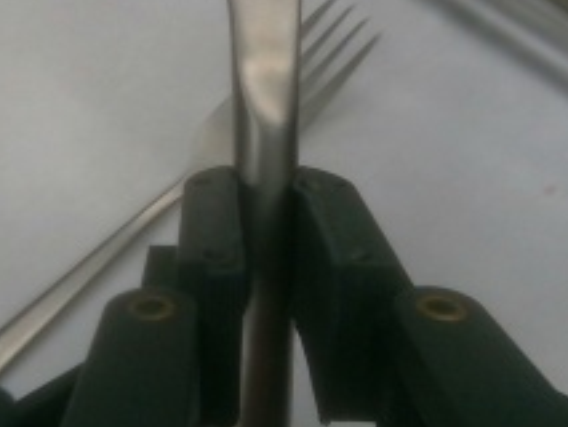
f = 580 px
proximity winner the knife at [260, 14] vs pixel [305, 145]	The knife at [260, 14]
pixel [420, 54] depth from viewpoint	19cm
farther of pixel [329, 401] and pixel [422, 238]	Pixel [422, 238]
viewer distance to pixel [396, 281]	7cm
range pixel [305, 145] to pixel [420, 54]	5cm
